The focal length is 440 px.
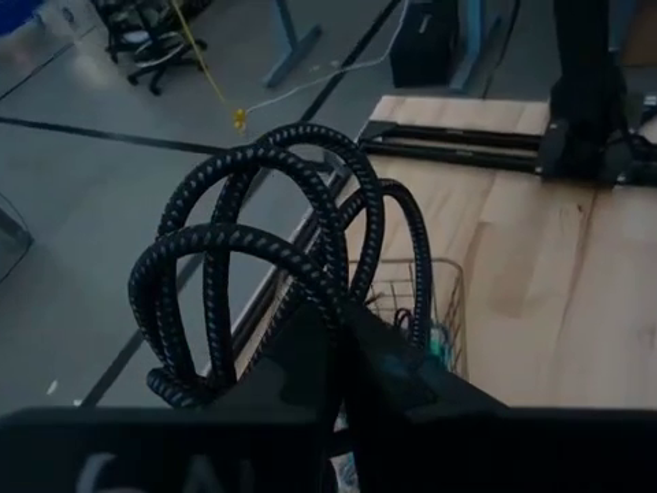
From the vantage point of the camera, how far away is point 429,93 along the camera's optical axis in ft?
8.013

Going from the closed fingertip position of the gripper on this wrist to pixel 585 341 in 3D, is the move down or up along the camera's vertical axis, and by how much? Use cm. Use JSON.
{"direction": "down", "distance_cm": 9.4}

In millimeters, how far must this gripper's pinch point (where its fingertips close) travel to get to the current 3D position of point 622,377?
535

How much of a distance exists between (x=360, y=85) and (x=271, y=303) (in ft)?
7.494

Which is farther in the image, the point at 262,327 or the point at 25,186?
the point at 25,186

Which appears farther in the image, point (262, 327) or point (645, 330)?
point (262, 327)

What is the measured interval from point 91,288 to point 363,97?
5.930 feet

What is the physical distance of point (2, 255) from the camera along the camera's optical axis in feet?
7.987

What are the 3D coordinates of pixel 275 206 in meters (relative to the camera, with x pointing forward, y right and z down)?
(2.177, -0.264, -0.198)

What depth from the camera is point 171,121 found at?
9.807 ft

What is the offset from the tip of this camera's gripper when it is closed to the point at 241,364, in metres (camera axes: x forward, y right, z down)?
(0.528, -0.130, 0.153)

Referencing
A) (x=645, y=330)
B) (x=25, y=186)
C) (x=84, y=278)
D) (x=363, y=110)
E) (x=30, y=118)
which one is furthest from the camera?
(x=30, y=118)

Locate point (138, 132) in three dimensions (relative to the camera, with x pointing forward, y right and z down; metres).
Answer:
(2.994, -1.321, -0.795)

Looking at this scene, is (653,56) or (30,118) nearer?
(653,56)

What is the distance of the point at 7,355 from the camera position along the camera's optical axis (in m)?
1.918

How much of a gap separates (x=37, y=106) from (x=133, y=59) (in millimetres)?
949

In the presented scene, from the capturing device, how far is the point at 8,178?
3.017m

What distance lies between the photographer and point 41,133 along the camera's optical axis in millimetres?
3374

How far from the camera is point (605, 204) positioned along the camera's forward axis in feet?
2.195

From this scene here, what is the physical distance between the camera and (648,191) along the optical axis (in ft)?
2.188

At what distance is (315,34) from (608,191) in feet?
9.910

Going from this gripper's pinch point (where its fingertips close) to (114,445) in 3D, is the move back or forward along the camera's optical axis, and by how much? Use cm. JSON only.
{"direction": "back", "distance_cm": 7.7}

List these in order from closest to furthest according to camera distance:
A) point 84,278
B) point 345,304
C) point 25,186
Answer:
point 345,304 < point 84,278 < point 25,186

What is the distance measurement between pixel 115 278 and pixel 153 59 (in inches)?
93.23

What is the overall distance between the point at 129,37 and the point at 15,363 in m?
3.161

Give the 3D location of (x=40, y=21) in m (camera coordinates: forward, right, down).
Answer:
(4.707, -3.220, -2.519)

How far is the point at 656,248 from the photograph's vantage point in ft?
1.988
